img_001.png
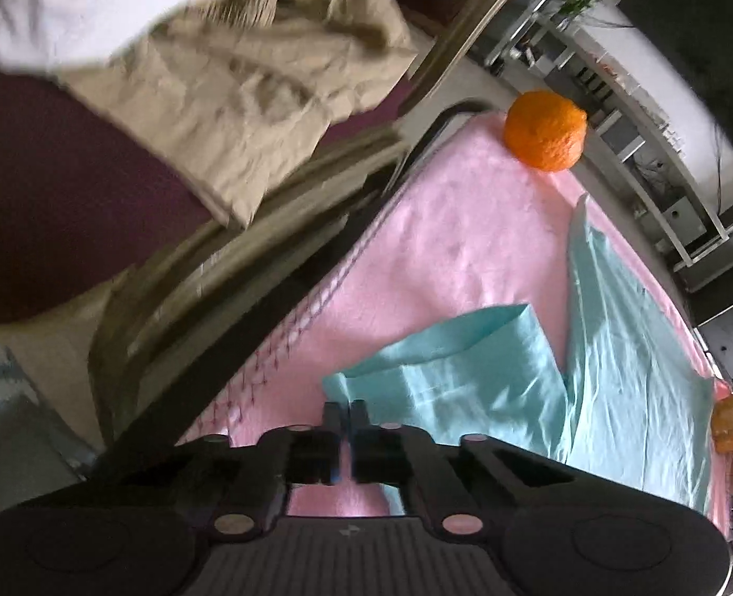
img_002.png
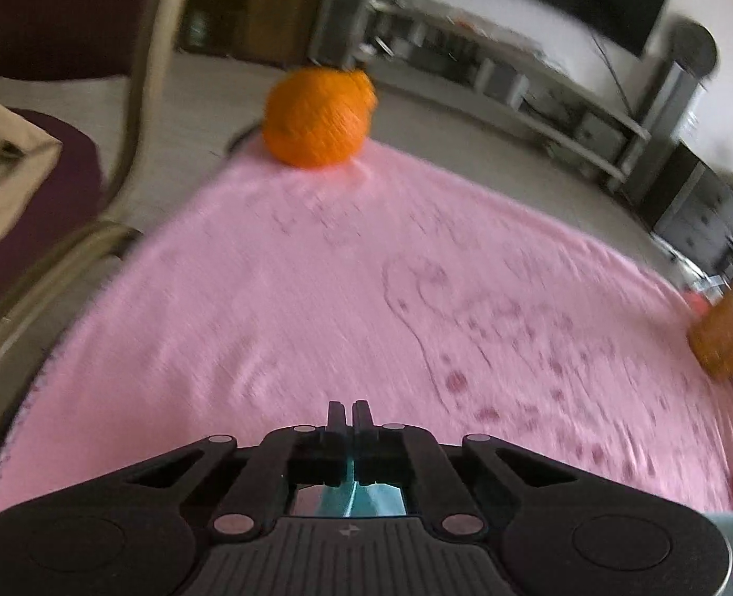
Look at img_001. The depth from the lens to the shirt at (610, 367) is 0.281 m.
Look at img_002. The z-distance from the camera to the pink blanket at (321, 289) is 0.239 m.
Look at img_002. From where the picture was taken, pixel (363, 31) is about 1.669 m away.
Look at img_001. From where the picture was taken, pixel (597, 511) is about 0.055 m away.
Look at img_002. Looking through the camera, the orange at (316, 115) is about 0.278 m away.
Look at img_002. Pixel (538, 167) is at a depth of 1.755 m.
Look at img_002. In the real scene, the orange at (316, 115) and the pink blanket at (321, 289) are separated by 0.142 m, point to point.
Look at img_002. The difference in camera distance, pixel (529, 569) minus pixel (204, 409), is -0.120 m.
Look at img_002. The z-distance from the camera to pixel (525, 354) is 0.252 m.
